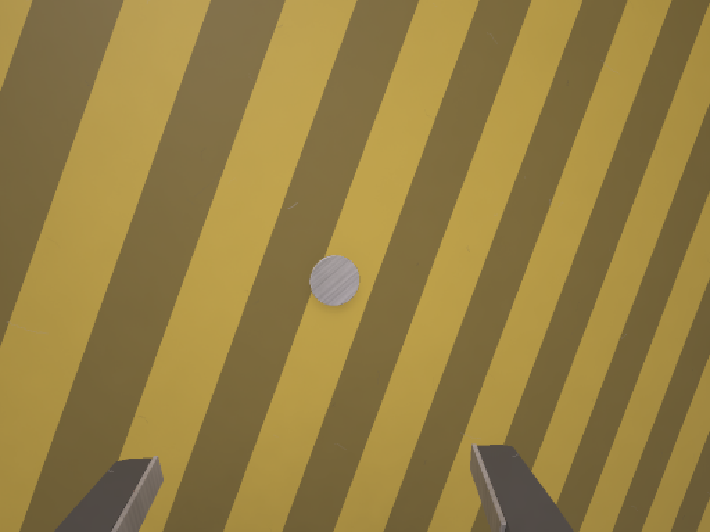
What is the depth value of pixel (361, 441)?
178 millimetres.
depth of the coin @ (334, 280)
164 millimetres.
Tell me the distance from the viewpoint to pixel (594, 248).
202 millimetres.
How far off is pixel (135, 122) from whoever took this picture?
139 millimetres.
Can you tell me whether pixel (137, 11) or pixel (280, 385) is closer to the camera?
Pixel (137, 11).
